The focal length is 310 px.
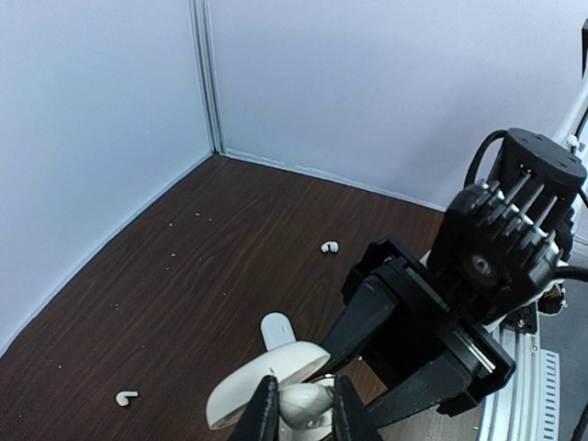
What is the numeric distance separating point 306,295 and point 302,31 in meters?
0.511

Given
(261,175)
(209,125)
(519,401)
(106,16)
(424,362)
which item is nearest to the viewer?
(424,362)

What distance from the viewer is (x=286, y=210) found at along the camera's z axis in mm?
606

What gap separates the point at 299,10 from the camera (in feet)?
1.700

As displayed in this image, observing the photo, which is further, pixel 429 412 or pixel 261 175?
pixel 261 175

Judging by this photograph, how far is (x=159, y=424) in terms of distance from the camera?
0.998 ft

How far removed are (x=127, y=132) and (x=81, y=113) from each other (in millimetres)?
119

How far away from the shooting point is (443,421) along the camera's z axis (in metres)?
0.304

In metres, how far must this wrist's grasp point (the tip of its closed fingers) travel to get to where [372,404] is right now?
0.037

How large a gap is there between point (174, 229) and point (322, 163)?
0.373 metres

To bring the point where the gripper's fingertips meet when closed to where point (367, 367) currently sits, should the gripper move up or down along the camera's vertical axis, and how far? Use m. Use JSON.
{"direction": "down", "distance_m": 0.125}

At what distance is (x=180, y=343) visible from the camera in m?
0.394

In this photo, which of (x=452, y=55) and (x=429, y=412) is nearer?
(x=429, y=412)

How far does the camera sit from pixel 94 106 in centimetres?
45.6

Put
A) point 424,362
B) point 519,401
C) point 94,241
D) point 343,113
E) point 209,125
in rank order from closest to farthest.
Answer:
point 424,362
point 519,401
point 94,241
point 343,113
point 209,125

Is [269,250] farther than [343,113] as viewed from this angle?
No

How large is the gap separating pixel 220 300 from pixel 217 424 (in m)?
0.364

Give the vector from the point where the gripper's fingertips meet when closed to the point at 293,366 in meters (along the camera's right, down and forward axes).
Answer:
(-0.004, -0.003, 0.013)

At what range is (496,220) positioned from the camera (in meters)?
0.071

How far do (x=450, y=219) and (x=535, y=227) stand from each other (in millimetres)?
27

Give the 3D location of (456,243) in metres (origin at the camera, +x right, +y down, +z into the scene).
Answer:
(0.050, 0.005, 0.092)

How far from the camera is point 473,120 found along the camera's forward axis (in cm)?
50.4

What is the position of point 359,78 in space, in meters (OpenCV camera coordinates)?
(0.116, -0.301, 0.561)

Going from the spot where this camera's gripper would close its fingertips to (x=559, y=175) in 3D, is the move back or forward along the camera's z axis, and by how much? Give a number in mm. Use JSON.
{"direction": "forward", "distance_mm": 23}

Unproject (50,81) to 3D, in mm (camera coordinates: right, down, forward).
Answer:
(-418, -247, 358)

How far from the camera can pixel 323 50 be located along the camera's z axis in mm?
554

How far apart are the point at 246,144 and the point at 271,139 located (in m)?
0.085
